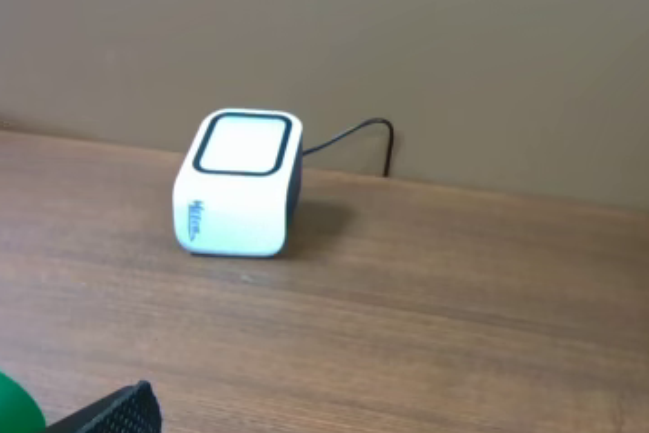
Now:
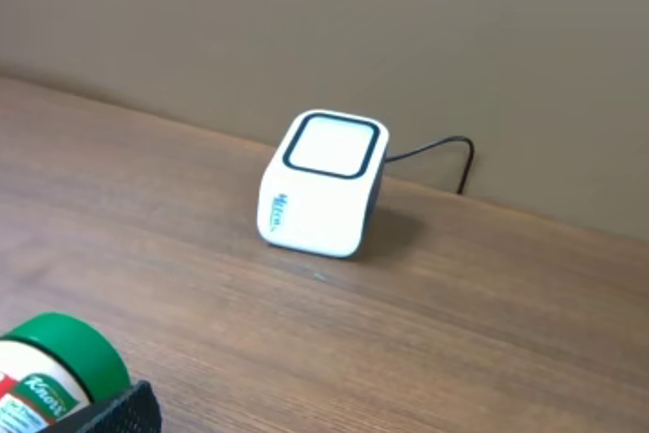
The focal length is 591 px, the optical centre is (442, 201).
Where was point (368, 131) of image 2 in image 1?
[280, 124]
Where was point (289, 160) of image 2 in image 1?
[199, 164]
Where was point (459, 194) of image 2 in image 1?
[384, 177]
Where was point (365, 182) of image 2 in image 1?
[282, 176]
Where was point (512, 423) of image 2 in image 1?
[453, 394]
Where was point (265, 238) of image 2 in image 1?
[186, 247]
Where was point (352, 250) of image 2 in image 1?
[278, 248]
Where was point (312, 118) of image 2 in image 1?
[221, 118]
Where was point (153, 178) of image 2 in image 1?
[59, 202]
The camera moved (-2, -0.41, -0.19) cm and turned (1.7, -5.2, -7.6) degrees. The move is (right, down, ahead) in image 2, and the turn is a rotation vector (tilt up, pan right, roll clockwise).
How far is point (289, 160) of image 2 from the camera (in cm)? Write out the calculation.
Match in image 1: (199, 164)
Lens distortion: small
With the camera's turn undone = (199, 164) rotated by (-1.7, 5.2, 7.6) degrees = (265, 155)
Parallax in x = 265 − 289 = -24 px
Pixels from centre = 265 − 442 = -177 px
Depth = (focal length × move right − pixels from centre × move ahead) / parallax = (591 × (-2) − (-177) × (-0.19)) / (-24) = (-1182 − 33.63) / (-24) = -1215.63 / (-24) = 50.7 cm
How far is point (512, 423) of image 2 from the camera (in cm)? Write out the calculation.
Match in image 1: (453, 394)
Lens distortion: small
With the camera's turn undone = (453, 394) rotated by (-1.7, 5.2, 7.6) degrees = (480, 418)
Parallax in x = 480 − 512 = -32 px
Pixels from centre = 480 − 442 = 38 px
Depth = (focal length × move right − pixels from centre × move ahead) / parallax = (591 × (-2) − 38 × (-0.19)) / (-32) = (-1182 − (-7.22)) / (-32) = -1174.78 / (-32) = 36.7 cm
